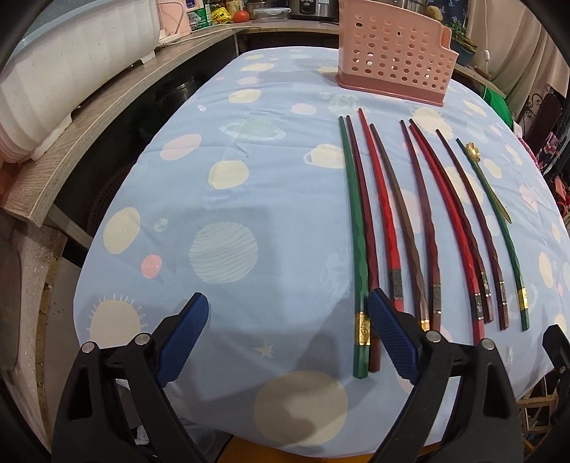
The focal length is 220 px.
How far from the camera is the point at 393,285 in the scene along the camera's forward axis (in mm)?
121

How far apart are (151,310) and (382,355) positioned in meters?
0.149

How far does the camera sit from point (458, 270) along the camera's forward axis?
0.124 m

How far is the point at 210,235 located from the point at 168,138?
155mm

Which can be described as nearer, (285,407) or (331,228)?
(285,407)

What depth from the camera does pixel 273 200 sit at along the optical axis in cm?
16.0

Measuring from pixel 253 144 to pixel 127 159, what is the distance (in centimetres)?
54.9

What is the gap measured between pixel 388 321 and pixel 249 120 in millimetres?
225

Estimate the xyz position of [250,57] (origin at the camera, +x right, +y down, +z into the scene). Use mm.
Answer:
(-78, -385, 370)

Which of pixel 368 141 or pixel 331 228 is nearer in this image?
pixel 331 228

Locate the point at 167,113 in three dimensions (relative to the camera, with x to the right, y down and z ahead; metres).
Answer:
(-0.325, -0.325, 0.476)

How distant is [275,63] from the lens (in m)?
0.329

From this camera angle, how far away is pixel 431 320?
10.8 cm

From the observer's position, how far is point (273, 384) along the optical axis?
9.9 cm

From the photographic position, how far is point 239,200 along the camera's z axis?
0.530ft

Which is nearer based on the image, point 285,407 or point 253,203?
point 285,407

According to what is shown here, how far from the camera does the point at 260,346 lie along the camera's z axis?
0.111 metres

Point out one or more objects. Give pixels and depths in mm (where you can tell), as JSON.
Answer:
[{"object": "wooden counter", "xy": [89, 118]}, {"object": "pink perforated utensil basket", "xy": [392, 53]}, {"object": "blue spotted tablecloth", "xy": [221, 177], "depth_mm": 174}, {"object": "white dish rack", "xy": [71, 53]}]
